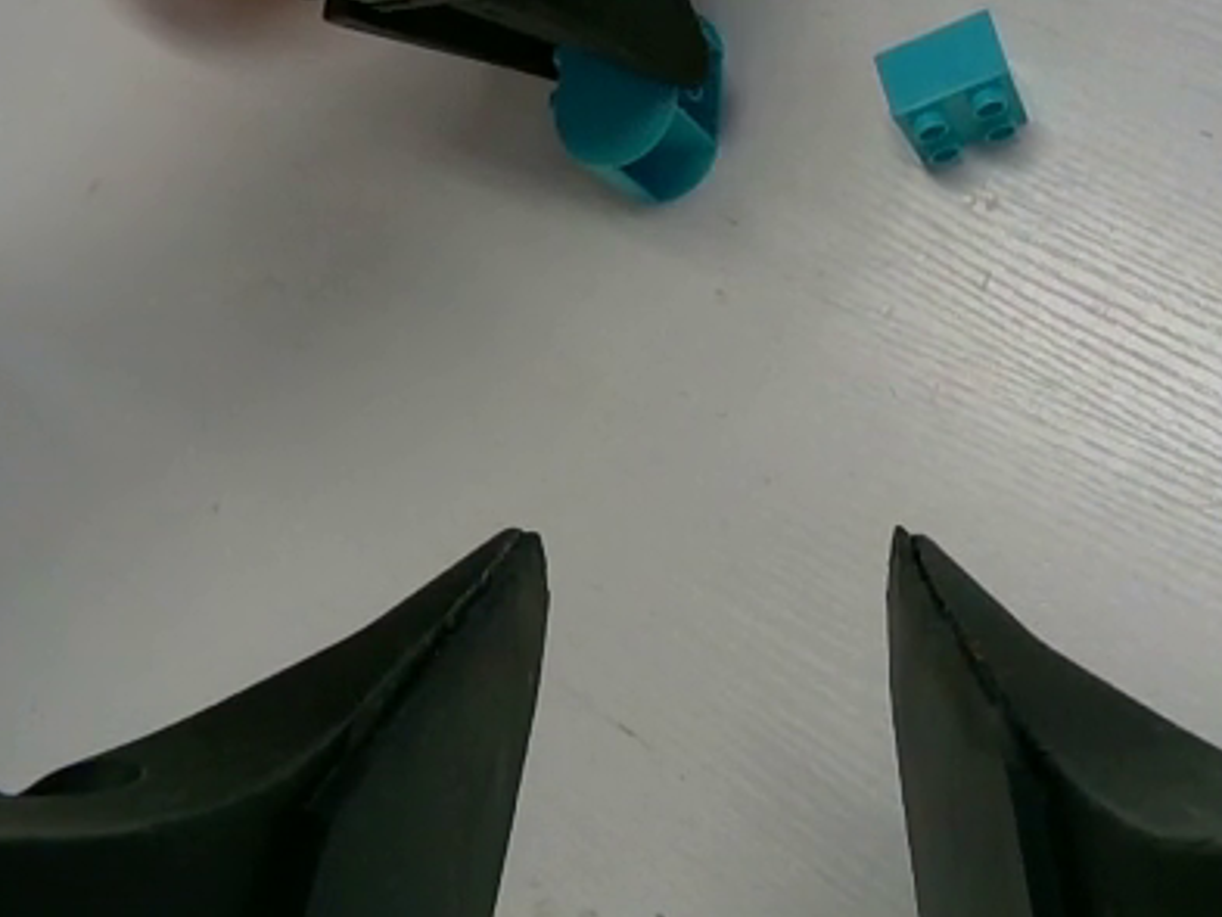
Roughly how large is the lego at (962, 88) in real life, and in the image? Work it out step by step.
Real size ≈ 3.1 cm
Edges: (893, 117), (1008, 70)
Size in the image = √((1008 - 893)² + (117 - 70)²) = 124 px
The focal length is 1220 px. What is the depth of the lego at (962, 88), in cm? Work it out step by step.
Depth = focal length × real size / size in the image = 1220 × 3.1 / 124 = 30.5 cm
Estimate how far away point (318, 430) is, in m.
0.402
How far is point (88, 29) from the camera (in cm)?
47.7
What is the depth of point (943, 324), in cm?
33.2
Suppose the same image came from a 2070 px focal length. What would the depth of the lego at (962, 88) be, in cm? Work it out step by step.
Depth = focal length × real size / size in the image = 2070 × 3.1 / 124 = 51.8 cm
